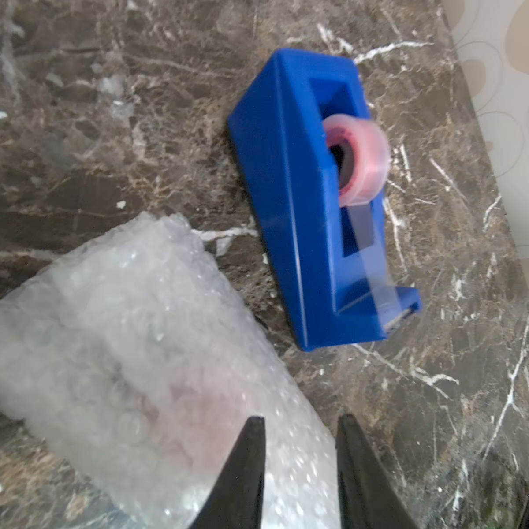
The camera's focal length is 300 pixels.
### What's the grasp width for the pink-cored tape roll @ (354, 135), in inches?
roughly 1.0 inches

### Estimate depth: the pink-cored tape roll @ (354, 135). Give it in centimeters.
roughly 14.7 centimeters

